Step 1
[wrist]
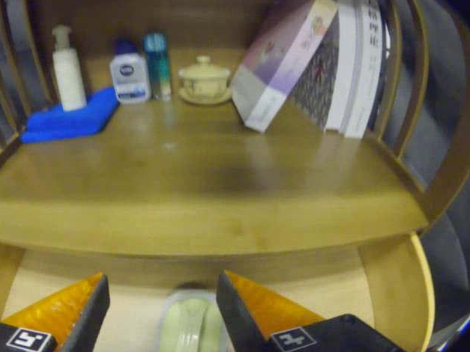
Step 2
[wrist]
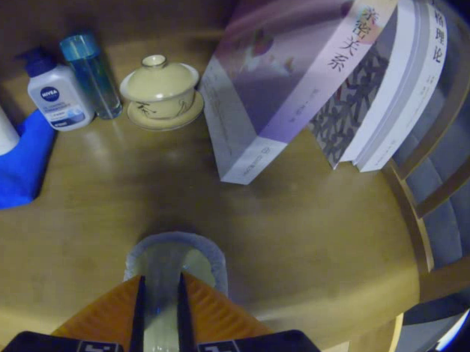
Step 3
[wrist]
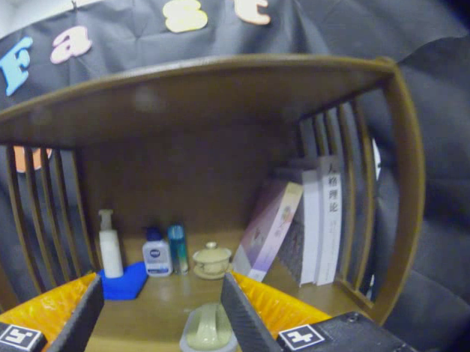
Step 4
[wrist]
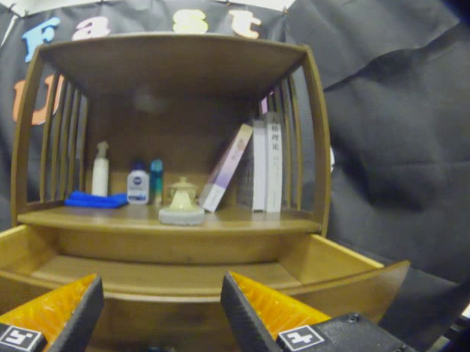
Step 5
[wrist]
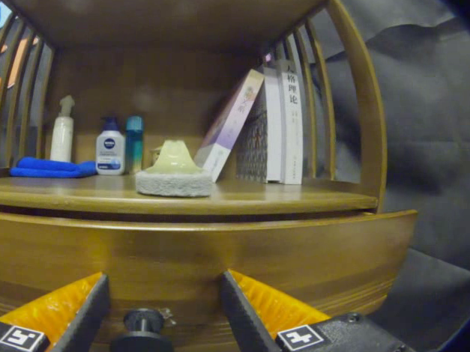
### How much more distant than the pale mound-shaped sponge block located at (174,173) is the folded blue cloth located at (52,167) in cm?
Just about 11.9 centimeters.

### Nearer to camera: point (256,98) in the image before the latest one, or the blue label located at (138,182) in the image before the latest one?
I'd say the blue label located at (138,182) in the image before the latest one.

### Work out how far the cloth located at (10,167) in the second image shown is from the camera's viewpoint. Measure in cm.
I'd say 18.5 centimeters.

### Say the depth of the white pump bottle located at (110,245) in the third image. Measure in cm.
Approximately 45.8 centimeters.

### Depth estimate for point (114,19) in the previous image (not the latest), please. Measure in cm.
Approximately 97.8 centimeters.

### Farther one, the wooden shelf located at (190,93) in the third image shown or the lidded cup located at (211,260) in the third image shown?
That would be the lidded cup.

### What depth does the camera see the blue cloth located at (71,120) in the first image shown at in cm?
Close to 27.4 centimeters.

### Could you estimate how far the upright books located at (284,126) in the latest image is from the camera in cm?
Roughly 41.7 centimeters from the viewpoint.

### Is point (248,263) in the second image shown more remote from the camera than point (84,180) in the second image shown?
no

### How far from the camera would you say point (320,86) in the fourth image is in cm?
Close to 41.3 centimeters.

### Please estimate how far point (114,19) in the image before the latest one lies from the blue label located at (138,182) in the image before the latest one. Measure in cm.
I'd say 119.8 centimeters.

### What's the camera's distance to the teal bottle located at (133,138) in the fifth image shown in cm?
It's about 46.4 centimeters away.

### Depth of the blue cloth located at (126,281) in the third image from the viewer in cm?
The blue cloth located at (126,281) in the third image sits about 42.8 centimeters away.

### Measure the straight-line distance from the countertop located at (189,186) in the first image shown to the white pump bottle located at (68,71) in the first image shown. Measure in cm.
It comes to 31.5 centimeters.

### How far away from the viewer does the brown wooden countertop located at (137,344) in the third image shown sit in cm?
The depth is 24.7 centimeters.

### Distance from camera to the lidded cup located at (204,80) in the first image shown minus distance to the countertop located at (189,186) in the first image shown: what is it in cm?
About 11.4 centimeters further away.

